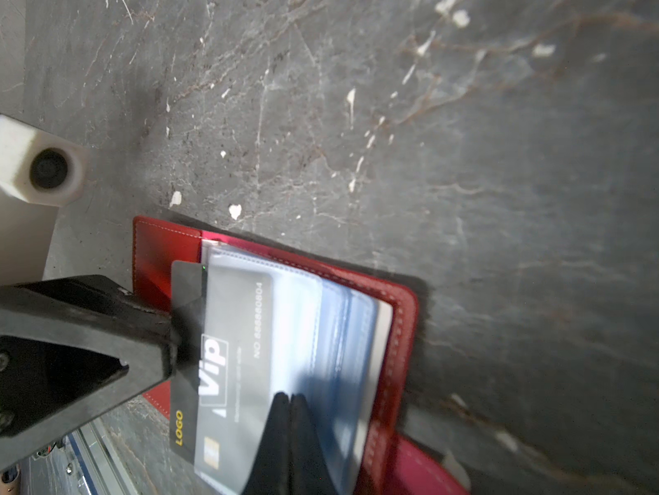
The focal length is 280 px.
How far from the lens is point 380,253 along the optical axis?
8.9 centimetres

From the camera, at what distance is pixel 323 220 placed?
99 millimetres

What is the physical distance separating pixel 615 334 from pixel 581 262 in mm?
14

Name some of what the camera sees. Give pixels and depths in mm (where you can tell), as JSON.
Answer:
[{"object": "black Vip card", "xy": [186, 399], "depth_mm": 117}, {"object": "clear sleeve", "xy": [297, 308]}]

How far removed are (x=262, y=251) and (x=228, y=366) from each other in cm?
4.5

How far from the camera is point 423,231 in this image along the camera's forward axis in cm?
8.3

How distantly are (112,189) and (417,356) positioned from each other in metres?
0.233

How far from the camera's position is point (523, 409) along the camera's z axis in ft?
0.239

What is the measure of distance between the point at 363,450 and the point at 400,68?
0.349ft

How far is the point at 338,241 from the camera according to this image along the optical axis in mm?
96

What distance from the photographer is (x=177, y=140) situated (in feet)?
0.475

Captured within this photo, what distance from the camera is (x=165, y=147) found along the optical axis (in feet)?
0.499

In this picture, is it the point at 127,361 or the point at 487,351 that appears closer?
the point at 487,351

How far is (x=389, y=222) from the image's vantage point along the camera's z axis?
87 mm

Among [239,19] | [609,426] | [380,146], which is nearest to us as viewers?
[609,426]

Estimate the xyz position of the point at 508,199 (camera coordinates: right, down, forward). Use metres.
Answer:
(0.042, -0.011, 0.073)

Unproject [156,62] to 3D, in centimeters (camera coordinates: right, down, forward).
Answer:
(-10.6, -10.6, 15.5)
